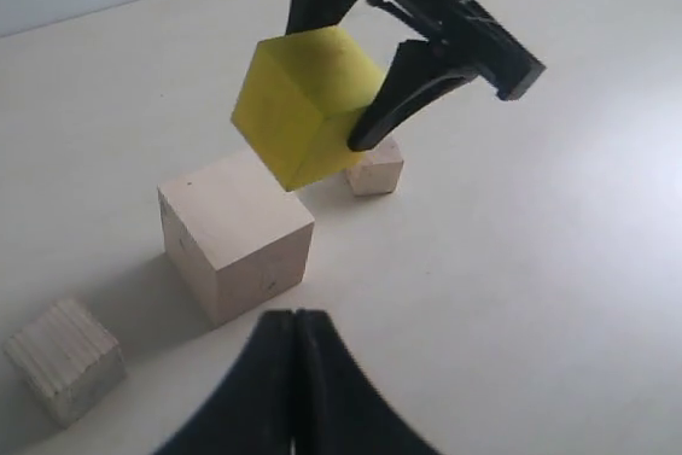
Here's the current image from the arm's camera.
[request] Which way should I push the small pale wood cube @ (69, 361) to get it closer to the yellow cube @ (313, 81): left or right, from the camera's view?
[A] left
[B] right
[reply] [B] right
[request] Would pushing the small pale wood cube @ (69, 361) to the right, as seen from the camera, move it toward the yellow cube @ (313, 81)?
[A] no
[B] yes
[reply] [B] yes
